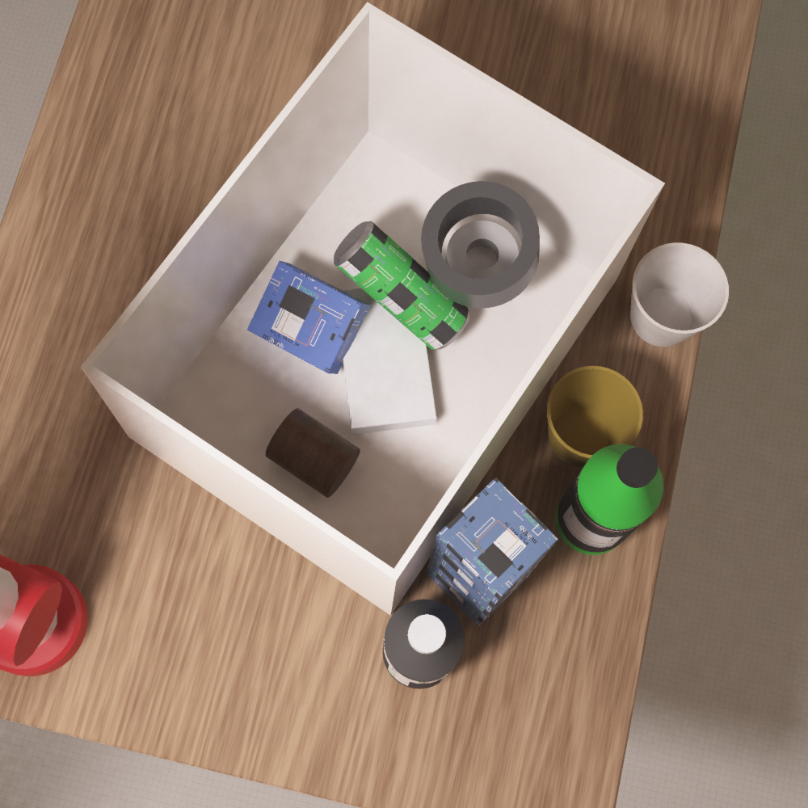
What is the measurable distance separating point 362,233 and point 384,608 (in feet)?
1.115

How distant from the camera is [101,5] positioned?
4.490 feet

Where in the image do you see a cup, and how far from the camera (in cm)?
[676,293], 129.4 cm

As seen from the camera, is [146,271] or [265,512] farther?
[146,271]

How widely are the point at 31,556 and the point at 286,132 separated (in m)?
0.454

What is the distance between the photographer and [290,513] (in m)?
1.024

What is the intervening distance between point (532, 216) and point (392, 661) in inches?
16.17

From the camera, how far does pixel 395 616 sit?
109.1 centimetres

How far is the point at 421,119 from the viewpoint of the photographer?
124.1cm

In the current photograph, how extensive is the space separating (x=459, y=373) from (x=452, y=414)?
0.042m

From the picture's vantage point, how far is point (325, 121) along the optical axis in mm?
1194

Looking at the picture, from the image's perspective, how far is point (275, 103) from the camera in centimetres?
134.3

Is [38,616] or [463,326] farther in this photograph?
[463,326]

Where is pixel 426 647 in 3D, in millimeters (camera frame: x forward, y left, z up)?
(1043, -18, -194)

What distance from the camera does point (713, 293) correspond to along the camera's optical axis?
4.069 feet

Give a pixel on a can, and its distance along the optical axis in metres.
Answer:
(400, 285), 1.203 metres

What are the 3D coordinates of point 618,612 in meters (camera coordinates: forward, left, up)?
(1.210, -0.198, -0.192)

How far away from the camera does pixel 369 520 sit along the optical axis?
1.223m

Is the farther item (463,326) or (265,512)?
(463,326)
